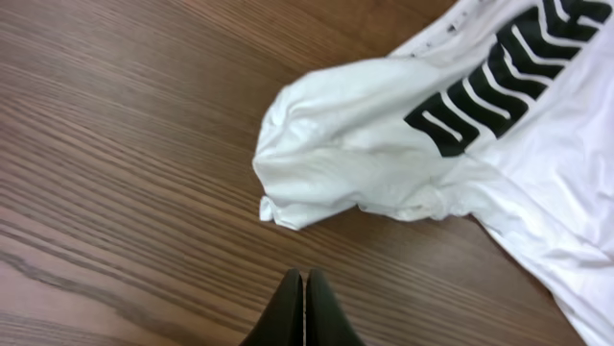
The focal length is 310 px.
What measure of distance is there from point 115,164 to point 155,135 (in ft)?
0.126

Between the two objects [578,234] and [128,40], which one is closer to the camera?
[128,40]

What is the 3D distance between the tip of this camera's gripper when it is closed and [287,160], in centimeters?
16.7

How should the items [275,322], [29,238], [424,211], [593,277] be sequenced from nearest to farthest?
[275,322]
[29,238]
[424,211]
[593,277]

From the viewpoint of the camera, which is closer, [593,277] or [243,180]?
[243,180]

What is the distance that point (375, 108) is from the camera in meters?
0.278

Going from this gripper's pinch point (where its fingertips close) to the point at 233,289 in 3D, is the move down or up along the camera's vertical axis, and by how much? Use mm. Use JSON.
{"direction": "down", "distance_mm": 69}

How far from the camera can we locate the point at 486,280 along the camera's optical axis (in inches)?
13.44

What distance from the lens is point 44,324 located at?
0.240 meters

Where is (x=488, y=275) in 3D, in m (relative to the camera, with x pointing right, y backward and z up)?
(0.200, -0.342, -0.112)

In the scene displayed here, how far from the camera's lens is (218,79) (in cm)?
26.3

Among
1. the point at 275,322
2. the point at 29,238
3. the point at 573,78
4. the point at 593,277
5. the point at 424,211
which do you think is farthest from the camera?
the point at 593,277

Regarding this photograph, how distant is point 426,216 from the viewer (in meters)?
0.313

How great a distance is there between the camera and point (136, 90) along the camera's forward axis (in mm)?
248

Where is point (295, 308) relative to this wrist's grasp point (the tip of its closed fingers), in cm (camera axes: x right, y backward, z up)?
(-0.2, 2.4, 0.3)

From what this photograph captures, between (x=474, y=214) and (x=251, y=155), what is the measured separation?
0.243m

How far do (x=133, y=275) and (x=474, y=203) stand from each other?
334mm

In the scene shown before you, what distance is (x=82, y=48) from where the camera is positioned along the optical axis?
0.238 m

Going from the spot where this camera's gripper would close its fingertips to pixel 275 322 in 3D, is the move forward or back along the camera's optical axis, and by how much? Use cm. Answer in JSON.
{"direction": "back", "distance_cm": 3.3}

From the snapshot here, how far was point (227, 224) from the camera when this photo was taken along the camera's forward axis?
27.1 centimetres

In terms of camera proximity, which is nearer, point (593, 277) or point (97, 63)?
point (97, 63)

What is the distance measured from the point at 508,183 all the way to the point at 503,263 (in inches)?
3.57

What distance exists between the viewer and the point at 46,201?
236mm

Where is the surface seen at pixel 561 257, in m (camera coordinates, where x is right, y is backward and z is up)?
(0.301, -0.365, -0.099)

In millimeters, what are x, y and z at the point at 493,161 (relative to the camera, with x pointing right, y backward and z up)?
(202, -336, 13)

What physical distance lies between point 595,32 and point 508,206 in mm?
217

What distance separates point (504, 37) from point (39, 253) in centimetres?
46.3
